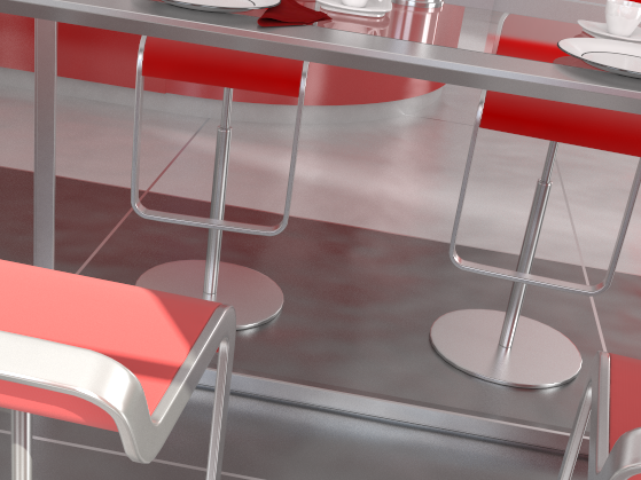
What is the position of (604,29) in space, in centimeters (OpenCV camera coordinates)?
(46, -34, 168)

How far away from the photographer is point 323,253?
10.6 feet

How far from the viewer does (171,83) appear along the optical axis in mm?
4293

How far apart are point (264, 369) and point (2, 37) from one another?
2.46 meters

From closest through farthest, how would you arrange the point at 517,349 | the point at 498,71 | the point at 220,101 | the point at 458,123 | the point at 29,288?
the point at 29,288 < the point at 498,71 < the point at 517,349 < the point at 220,101 < the point at 458,123

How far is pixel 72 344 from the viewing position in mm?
1065

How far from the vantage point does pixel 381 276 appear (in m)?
3.12

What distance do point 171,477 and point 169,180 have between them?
173cm

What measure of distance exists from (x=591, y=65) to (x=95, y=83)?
128 inches

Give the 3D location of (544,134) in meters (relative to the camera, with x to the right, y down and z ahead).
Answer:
(0.51, -0.24, 2.36)

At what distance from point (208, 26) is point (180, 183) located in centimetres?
228

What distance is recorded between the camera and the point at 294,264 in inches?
123

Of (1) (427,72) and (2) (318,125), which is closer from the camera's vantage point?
(1) (427,72)

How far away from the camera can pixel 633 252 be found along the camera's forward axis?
11.7 feet

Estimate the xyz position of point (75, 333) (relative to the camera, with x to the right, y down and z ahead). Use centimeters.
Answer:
(-26, 10, 108)

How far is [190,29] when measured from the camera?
1.37m

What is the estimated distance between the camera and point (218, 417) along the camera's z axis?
128cm

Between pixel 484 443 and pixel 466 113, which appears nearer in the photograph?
pixel 484 443

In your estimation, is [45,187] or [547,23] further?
[45,187]

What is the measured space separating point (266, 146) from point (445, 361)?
171 cm

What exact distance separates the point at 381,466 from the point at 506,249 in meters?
1.43

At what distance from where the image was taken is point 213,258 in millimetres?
2787

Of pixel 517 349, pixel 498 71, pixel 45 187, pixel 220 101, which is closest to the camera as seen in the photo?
pixel 498 71
